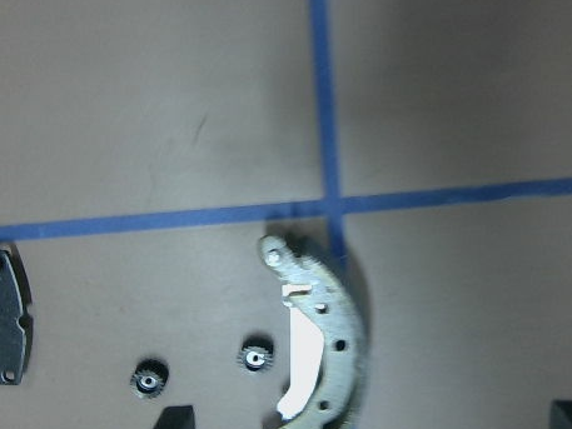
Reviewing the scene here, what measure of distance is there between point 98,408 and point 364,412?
16.9cm

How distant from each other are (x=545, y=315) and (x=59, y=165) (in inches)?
11.42

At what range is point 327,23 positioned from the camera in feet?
0.95

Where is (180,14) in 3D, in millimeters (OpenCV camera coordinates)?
(-52, -99, 292)

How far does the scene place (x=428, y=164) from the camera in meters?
0.31

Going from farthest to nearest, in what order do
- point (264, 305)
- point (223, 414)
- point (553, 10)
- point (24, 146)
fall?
point (223, 414) → point (264, 305) → point (24, 146) → point (553, 10)

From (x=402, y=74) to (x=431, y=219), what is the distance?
8.3 cm

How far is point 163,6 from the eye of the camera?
29.2 centimetres

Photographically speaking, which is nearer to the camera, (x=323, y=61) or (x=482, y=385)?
(x=323, y=61)

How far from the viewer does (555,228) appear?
1.049ft

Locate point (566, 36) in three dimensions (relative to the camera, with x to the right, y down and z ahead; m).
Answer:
(0.141, -0.090, 0.283)

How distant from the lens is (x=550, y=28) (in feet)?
0.93

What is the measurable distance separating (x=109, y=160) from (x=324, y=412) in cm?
19.0

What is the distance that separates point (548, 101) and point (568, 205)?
0.200 ft

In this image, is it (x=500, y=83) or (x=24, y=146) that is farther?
(x=24, y=146)

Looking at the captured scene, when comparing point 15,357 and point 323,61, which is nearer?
point 323,61

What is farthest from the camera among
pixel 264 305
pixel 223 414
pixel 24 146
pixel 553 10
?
pixel 223 414

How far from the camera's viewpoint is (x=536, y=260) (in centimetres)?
32.7

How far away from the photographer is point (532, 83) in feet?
0.96

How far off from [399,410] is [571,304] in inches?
4.92

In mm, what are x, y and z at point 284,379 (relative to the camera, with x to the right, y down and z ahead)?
(-1, 103, 366)

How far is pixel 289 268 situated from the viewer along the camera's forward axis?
32.2cm

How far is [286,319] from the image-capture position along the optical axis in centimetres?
35.1
